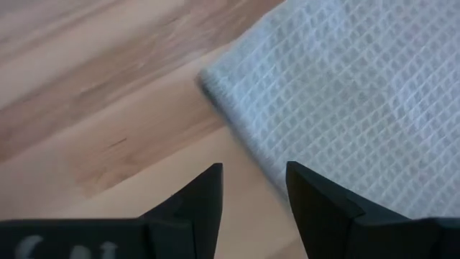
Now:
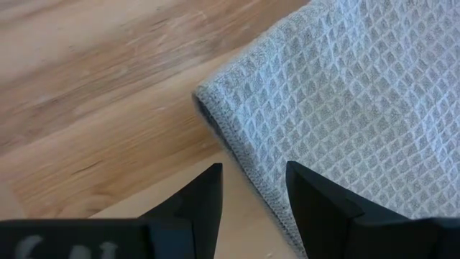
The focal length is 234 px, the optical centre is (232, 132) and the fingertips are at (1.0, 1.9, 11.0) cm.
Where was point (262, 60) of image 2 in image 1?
[252, 48]
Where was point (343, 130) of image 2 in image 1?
[328, 104]
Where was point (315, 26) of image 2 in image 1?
[297, 15]
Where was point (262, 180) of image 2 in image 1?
[258, 148]
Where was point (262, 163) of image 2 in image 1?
[258, 133]
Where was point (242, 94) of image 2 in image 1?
[236, 77]
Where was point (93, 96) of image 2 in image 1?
[120, 85]
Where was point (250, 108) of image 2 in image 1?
[244, 88]
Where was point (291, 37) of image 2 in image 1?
[276, 27]
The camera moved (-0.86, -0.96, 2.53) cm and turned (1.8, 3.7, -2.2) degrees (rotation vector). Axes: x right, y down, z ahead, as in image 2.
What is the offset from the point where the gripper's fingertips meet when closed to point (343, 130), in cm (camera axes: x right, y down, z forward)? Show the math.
Same point in image 1: (328, 104)
Lens distortion: small
Without the rotation = (328, 104) rotated by (-1.8, -3.7, 2.2) degrees = (311, 115)
Disparity in x = 311 - 343 = -32 px
Pixels from centre = 311 - 232 = 79 px
Depth = (focal length * move right - pixels from centre * move ahead) / disparity = (234 * (-0.86) - 79 * 2.53) / (-32) = (-201.24 - 199.87) / (-32) = -401.11 / (-32) = 12.5 cm
Right of the camera = (x - centre x) * depth / focal length = (343 - 232) * 12.5 / 234 = 5.9 cm
Down from the camera = (y - centre y) * depth / focal length = (130 - 132) * 12.5 / 234 = -0.1 cm
From the fingertips = (right, down, depth) - fingertips = (5.9, -0.1, 12.5) - (1.0, 1.9, 11.0) = (4.9, -2.0, 1.5) cm
Between the fingers? no
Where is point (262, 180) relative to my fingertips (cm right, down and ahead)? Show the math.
Same point in image 1: (258, 148)
Lens distortion: small
Without the rotation = (258, 148) rotated by (-1.8, -3.7, 2.2) degrees = (242, 156)
Disparity in y = 156 - 180 = -24 px
Pixels from centre = 156 - 132 = 24 px
Depth = (focal length * move down - pixels from centre * move ahead) / disparity = (234 * (-0.96) - 24 * 2.53) / (-24) = (-224.64 - 60.72) / (-24) = -285.36 / (-24) = 11.9 cm
Right of the camera = (x - centre x) * depth / focal length = (262 - 232) * 11.9 / 234 = 1.5 cm
Down from the camera = (y - centre y) * depth / focal length = (180 - 132) * 11.9 / 234 = 2.4 cm
From the fingertips = (right, down, depth) - fingertips = (1.5, 2.4, 11.9) - (1.0, 1.9, 11.0) = (0.5, 0.5, 0.9) cm
Between the fingers? maybe
